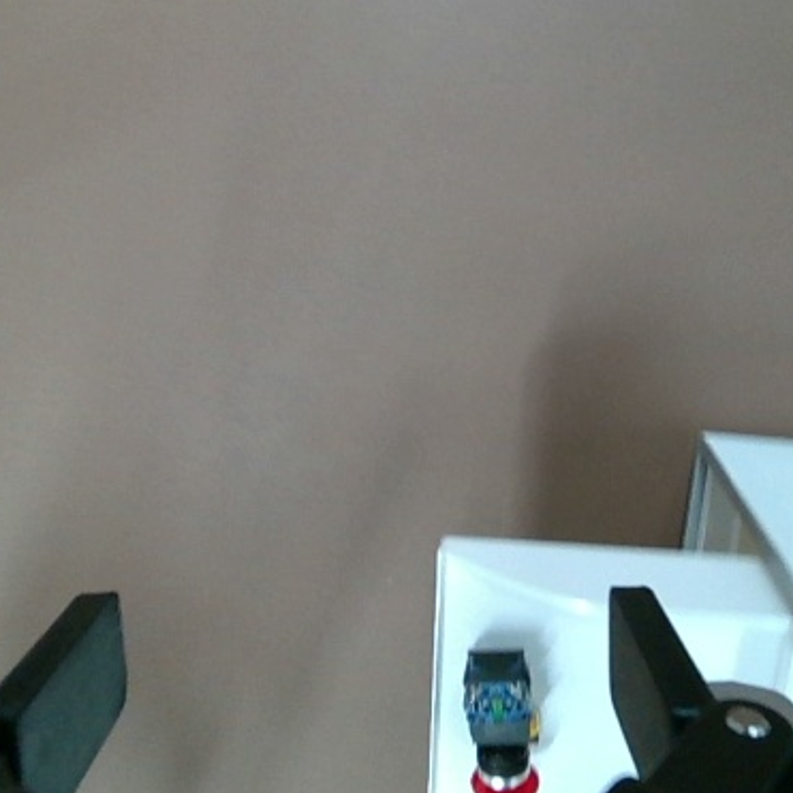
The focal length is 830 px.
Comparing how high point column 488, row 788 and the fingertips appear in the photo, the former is lower.
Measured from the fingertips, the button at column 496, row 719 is 334 millimetres away.
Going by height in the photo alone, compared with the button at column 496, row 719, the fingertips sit higher.
